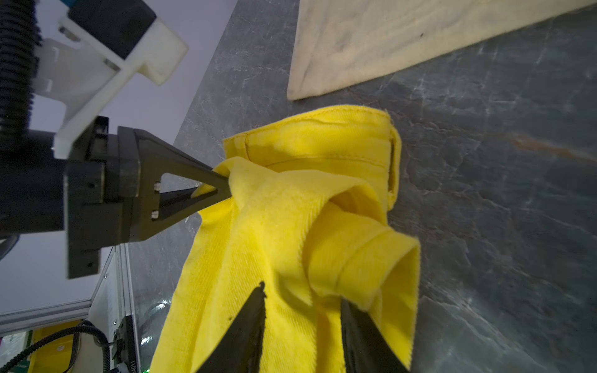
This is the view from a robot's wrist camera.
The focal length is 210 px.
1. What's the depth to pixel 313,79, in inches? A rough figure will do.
8 inches.
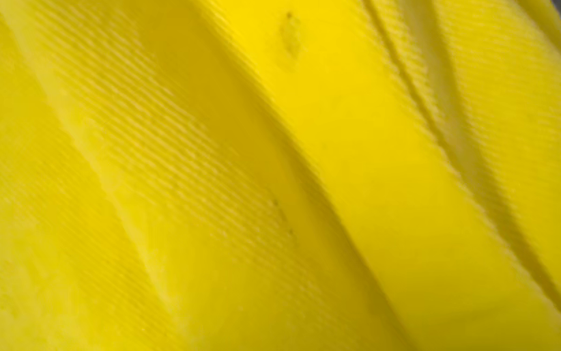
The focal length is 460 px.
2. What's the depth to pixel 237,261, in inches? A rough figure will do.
4 inches.
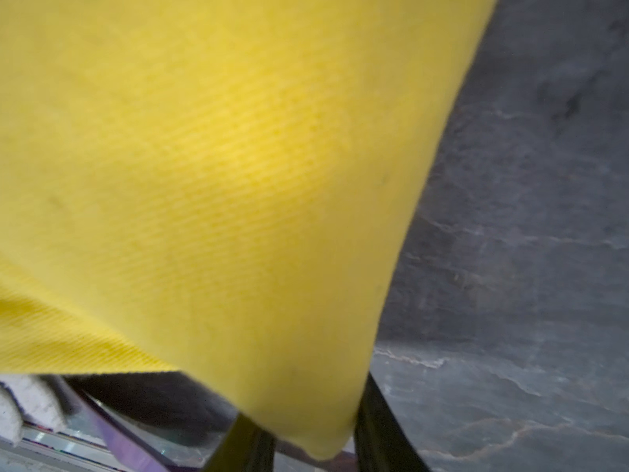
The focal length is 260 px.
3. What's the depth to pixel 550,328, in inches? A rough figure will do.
4 inches.
